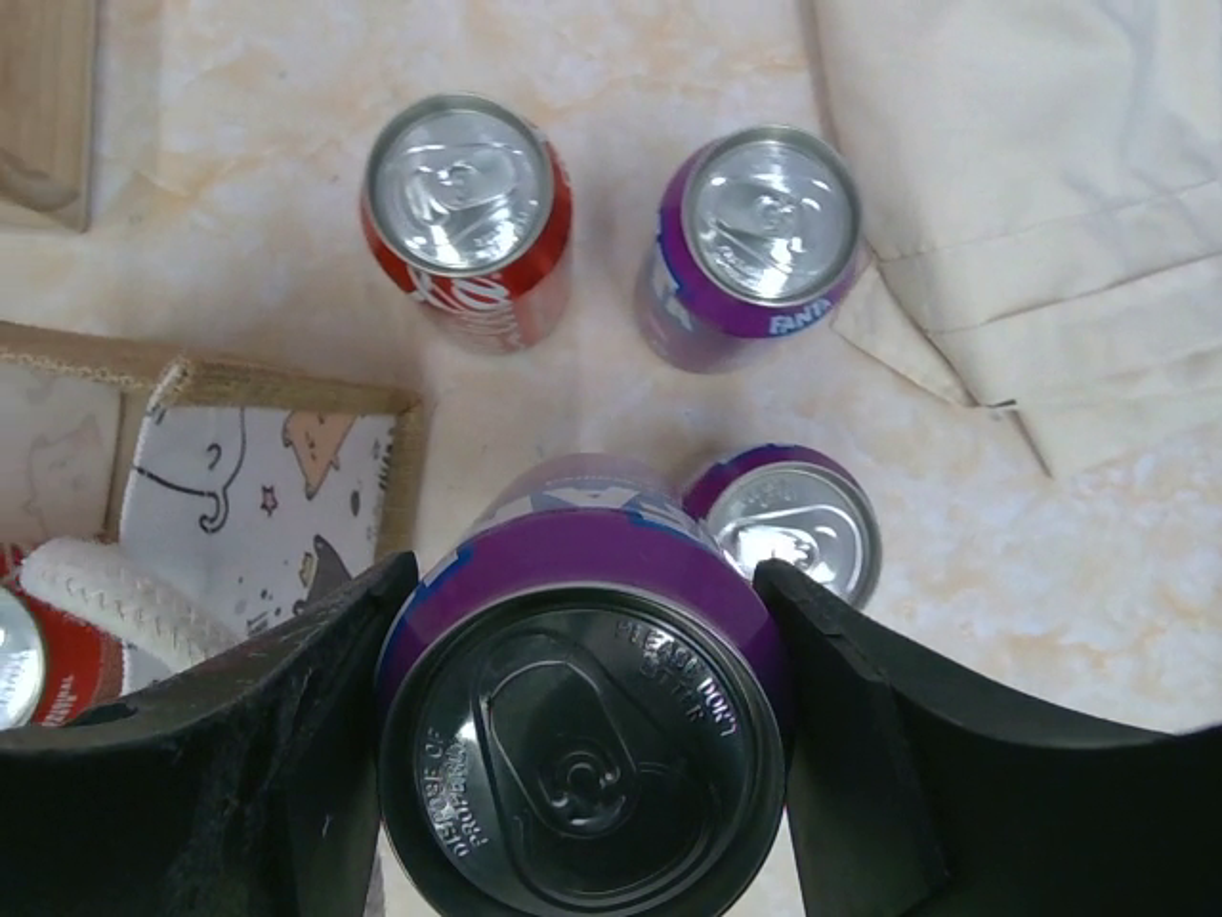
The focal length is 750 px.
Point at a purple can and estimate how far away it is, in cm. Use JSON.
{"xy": [753, 256], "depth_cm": 21.8}
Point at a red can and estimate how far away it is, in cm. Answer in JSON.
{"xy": [468, 191], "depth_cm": 21.3}
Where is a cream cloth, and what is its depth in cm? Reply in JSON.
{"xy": [1028, 142], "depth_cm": 29.5}
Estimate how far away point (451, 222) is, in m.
0.214
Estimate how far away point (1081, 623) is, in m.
0.337
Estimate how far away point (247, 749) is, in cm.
7.0
